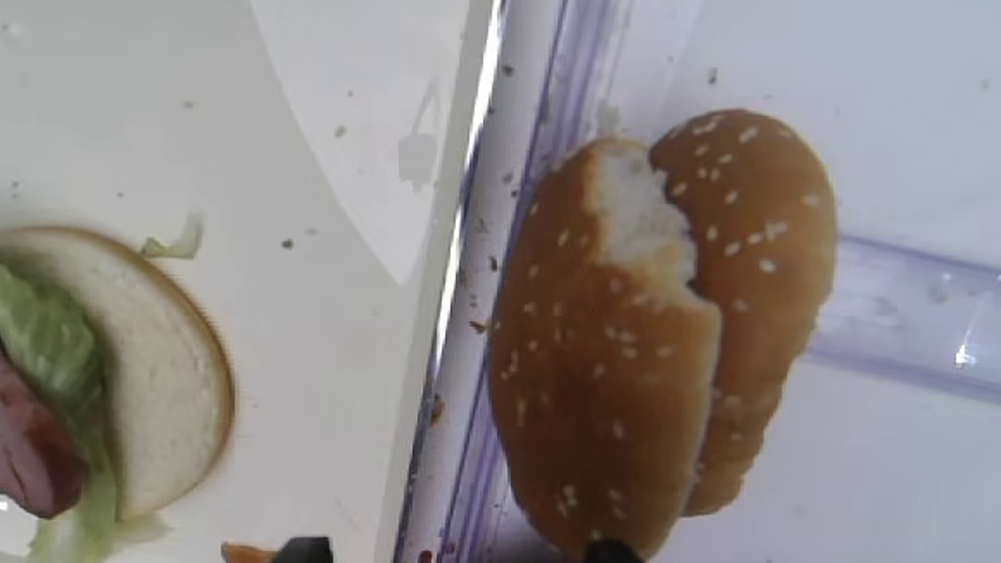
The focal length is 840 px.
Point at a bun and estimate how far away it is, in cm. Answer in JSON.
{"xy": [603, 339], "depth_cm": 13.8}
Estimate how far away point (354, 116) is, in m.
0.216
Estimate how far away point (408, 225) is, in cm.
22.6
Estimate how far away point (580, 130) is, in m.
0.211
